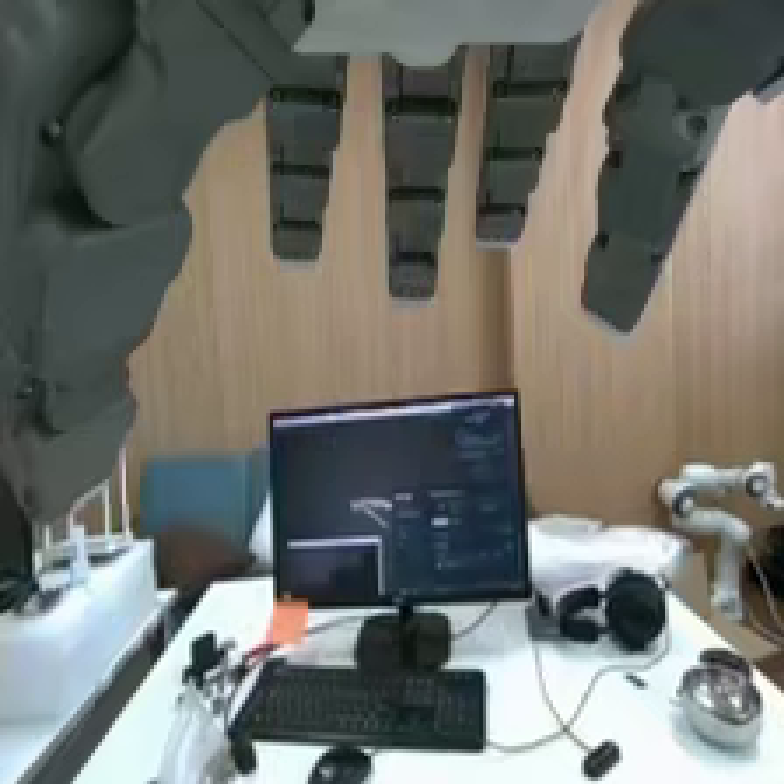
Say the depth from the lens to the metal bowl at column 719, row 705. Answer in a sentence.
It's about 0.738 m away.

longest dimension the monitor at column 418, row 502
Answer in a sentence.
I'd say 0.525 m.

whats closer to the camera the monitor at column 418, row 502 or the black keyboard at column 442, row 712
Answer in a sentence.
The black keyboard is nearer the lens.

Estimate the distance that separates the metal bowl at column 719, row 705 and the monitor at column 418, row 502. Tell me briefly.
Estimated: 0.562 m.

